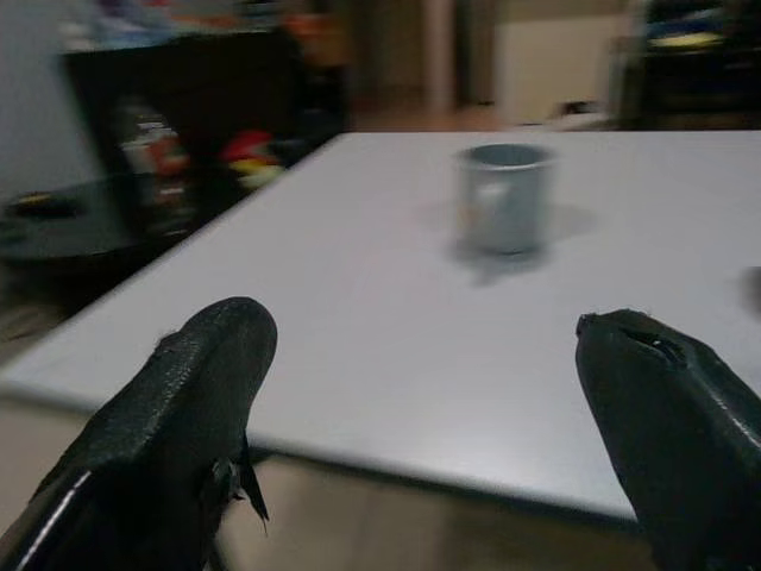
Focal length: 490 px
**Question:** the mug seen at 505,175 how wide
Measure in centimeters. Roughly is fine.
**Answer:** 7 centimeters

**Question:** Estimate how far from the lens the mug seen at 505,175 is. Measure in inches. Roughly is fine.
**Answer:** 15 inches

